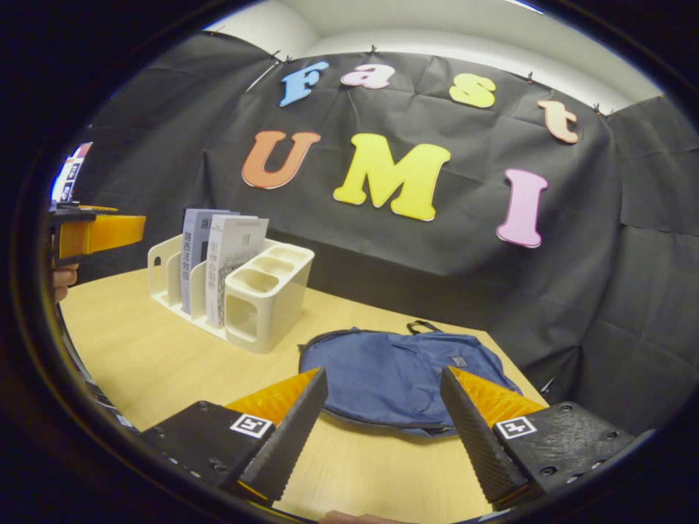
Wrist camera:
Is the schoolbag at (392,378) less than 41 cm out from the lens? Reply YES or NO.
YES

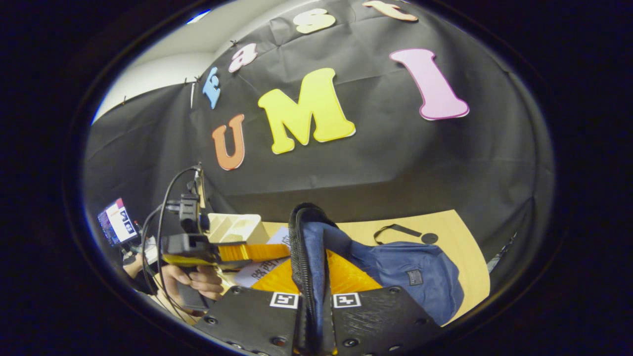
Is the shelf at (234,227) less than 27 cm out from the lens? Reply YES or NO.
NO

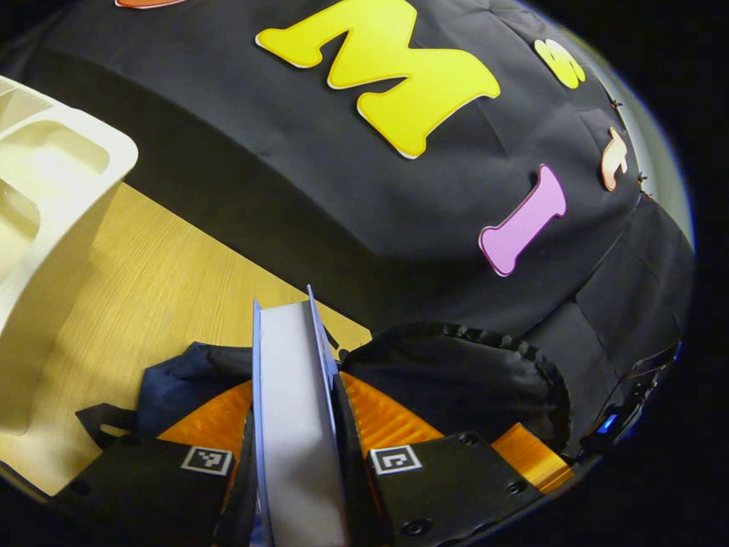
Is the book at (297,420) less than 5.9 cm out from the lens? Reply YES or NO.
NO

